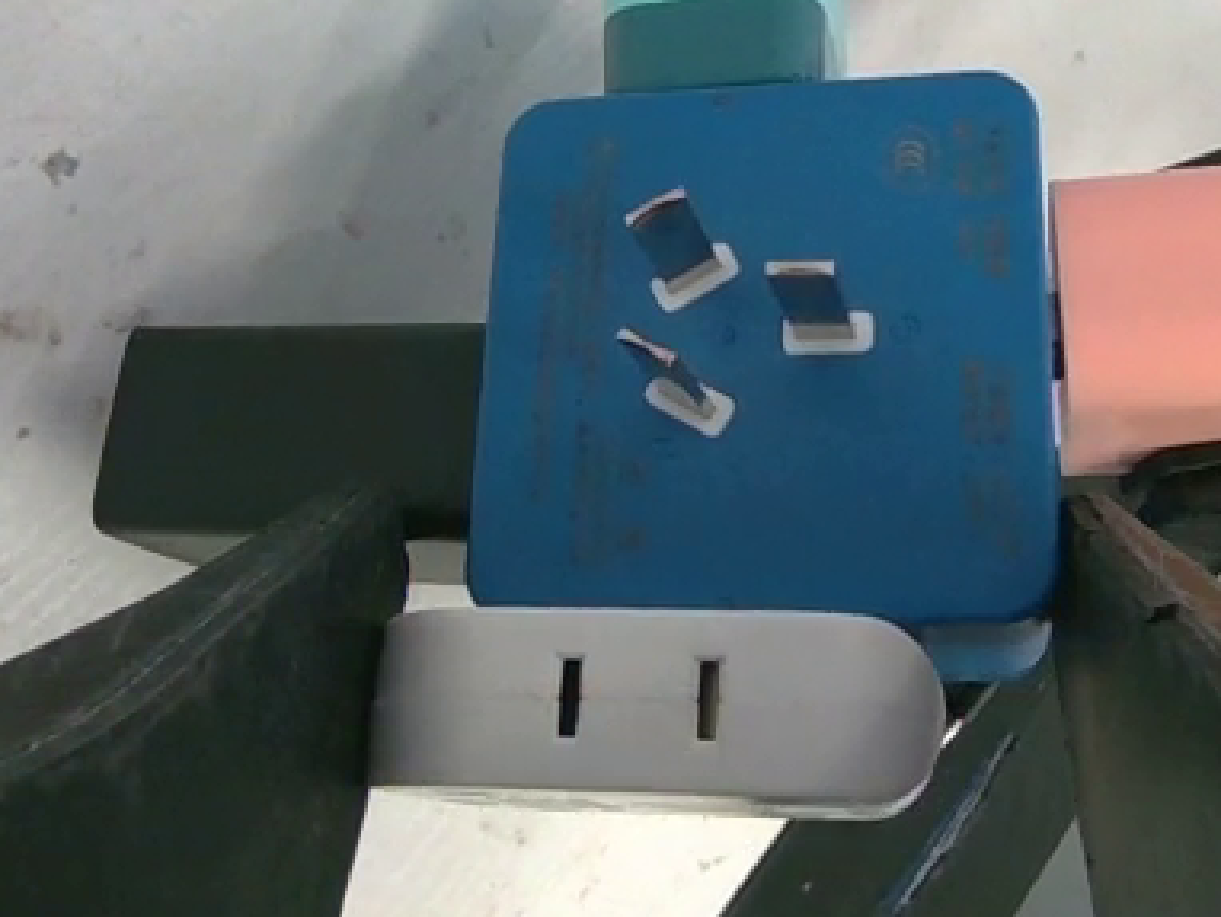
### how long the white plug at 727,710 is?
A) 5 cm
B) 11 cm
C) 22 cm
A

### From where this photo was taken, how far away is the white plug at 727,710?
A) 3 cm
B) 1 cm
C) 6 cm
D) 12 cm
D

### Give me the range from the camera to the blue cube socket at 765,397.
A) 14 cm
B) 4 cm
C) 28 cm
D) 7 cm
A

